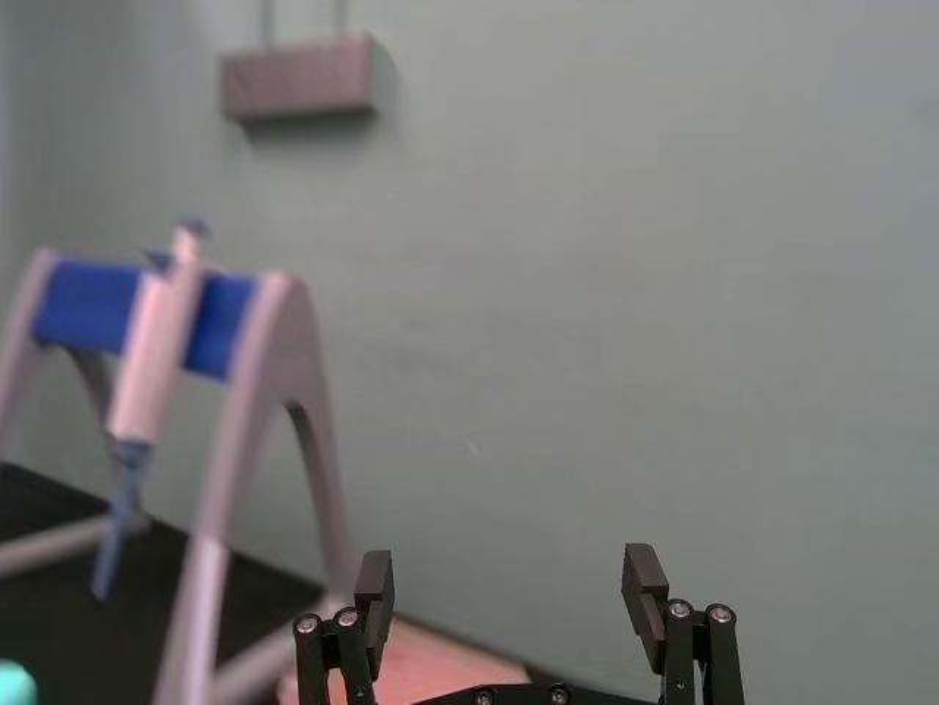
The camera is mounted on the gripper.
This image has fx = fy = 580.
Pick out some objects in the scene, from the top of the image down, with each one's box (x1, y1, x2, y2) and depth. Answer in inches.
- wall-mounted box: [222, 34, 374, 123]; 29.3 in
- pipette stand: [0, 250, 358, 705]; 13.5 in

